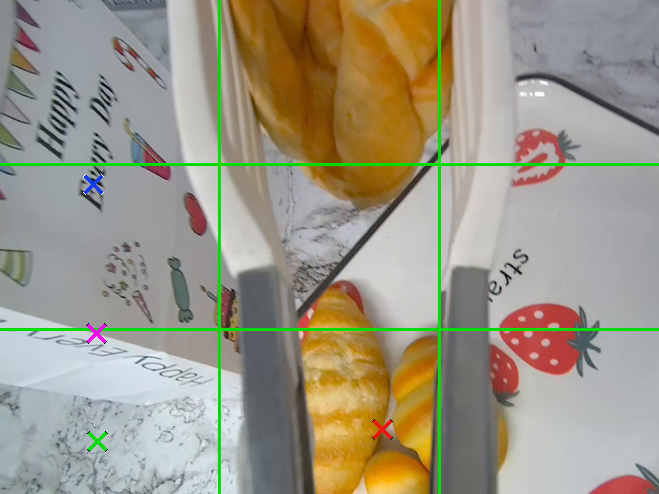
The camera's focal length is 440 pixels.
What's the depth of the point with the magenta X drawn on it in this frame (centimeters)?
23.5 cm
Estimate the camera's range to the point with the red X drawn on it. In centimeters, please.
29.5 cm
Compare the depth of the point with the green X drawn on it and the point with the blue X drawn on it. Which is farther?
The point with the green X drawn on it
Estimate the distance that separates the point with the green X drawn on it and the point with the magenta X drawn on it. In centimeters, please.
22.6 cm
